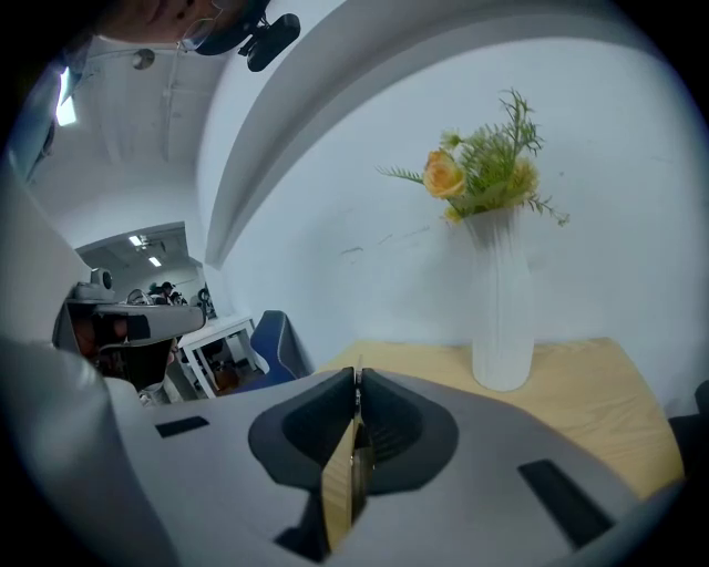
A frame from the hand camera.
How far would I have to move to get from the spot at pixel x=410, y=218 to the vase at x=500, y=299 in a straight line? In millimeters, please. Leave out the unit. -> 235
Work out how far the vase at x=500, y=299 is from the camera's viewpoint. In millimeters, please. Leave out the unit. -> 171
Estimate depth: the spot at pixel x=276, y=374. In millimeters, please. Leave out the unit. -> 906
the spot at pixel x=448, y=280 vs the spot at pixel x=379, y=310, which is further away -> spot at pixel x=379, y=310
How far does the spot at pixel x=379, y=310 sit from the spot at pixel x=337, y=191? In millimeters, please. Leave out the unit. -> 350
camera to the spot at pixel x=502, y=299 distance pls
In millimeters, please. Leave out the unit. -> 169
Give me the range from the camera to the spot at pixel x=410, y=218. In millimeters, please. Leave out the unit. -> 332
